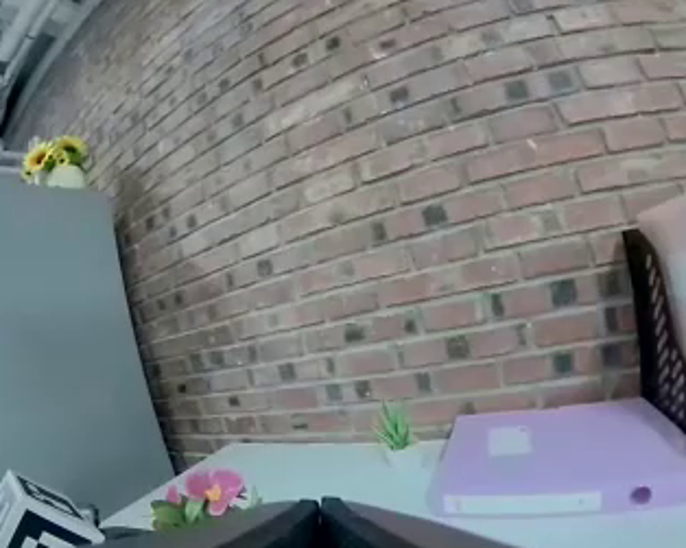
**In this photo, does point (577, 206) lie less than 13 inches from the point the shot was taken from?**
no

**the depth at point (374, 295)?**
~24.5 inches

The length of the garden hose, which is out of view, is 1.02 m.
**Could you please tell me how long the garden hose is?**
The garden hose is 1.02 m long.

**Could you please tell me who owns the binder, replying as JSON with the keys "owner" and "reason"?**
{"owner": null, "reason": "I'm sorry, but the photo doesn't show who owns it."}

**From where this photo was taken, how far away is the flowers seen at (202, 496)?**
~9.1 inches

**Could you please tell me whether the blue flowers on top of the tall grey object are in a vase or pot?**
Those flowers are actually yellow, sitting in a pale container.

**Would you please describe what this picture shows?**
The picture shows a white surface in front of a brick wall, with a purple binder-like object, a small green plant, pink flowers and a black-and-white patterned cube, beside a tall grey panel topped with yellow flowers.

